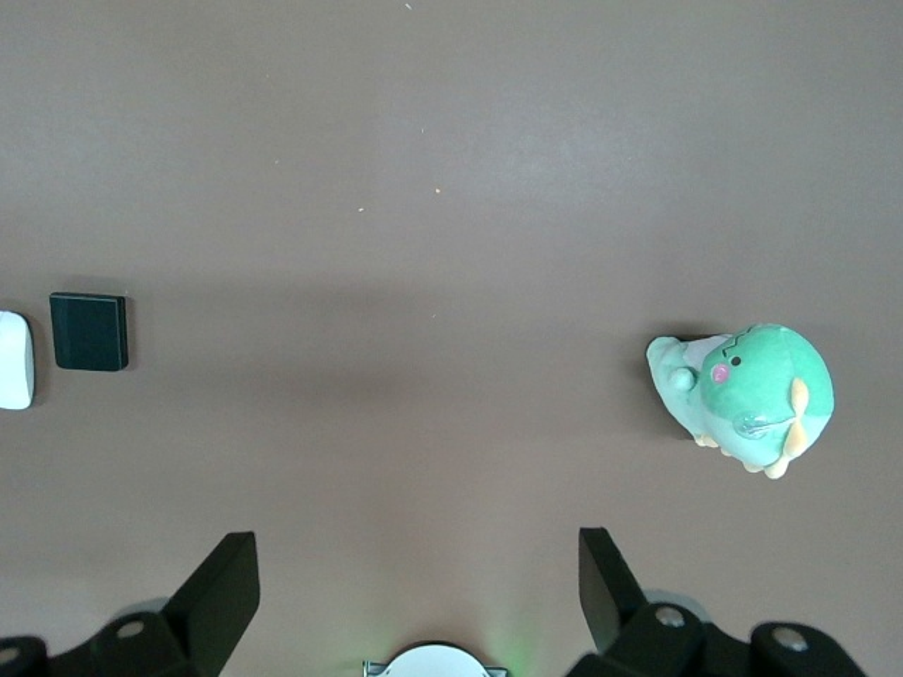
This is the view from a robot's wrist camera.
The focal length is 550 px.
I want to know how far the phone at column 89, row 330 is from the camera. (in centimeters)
58.6 cm.
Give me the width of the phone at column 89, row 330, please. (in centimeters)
About 7.8 cm, judging by the image.
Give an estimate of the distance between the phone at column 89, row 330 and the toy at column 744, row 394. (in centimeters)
Best guess: 65.4 cm.
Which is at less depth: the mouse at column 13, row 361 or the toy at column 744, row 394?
The toy is the nearer one.
